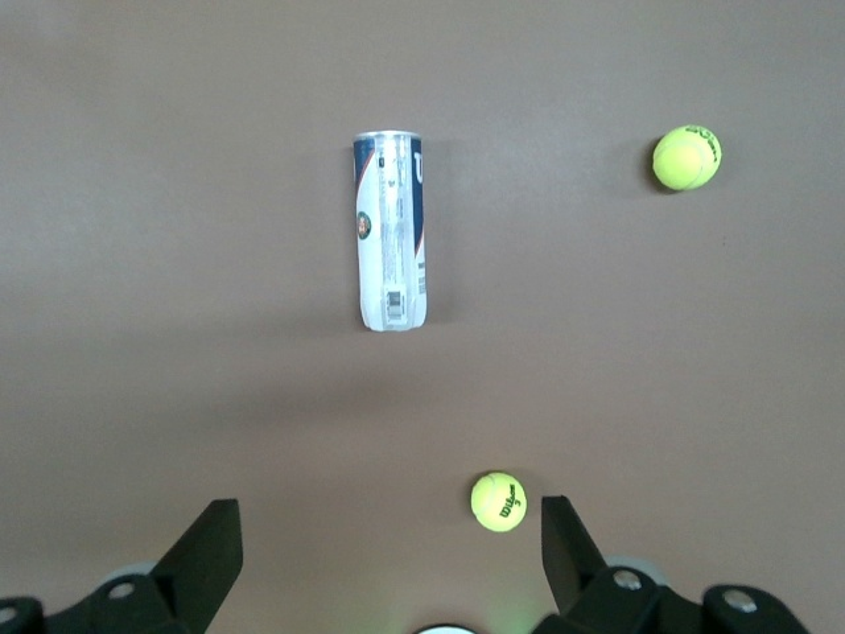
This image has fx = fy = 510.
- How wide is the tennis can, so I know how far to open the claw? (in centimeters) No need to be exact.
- 7cm.
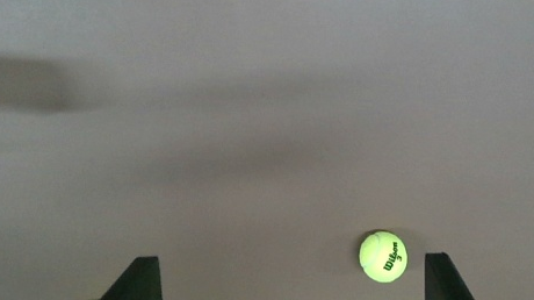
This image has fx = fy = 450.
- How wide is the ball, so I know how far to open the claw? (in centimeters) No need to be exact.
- 7cm.
